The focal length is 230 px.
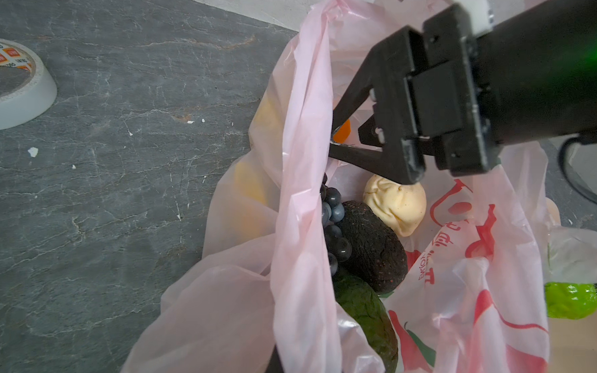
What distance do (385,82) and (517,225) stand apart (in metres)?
0.144

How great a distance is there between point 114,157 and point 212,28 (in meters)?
0.267

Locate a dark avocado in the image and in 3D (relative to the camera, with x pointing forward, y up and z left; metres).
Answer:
[373,245], at (0.194, -0.047, -0.065)

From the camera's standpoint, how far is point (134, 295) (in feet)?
0.574

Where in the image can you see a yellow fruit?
(251, 185)

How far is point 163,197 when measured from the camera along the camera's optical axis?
216 millimetres

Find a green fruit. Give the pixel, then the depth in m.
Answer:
(366, 315), 0.160 m

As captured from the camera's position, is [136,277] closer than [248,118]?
Yes

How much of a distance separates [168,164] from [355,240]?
19.8 centimetres

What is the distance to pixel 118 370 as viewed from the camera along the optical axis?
15.4cm

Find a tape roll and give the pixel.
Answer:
(10, 88)

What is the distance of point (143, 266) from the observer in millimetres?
185

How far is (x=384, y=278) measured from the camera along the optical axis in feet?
0.610

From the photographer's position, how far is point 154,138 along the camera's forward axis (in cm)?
24.3

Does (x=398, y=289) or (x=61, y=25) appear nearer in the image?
(x=398, y=289)

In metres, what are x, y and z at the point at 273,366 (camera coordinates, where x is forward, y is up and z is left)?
(0.064, -0.047, 0.007)

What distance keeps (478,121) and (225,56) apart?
355 millimetres

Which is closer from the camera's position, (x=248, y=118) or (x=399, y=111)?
(x=399, y=111)

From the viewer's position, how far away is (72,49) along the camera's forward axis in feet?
0.885

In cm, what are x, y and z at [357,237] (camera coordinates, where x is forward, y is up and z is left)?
(19.8, -4.1, -5.2)

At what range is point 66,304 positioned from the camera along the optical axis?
0.162 m
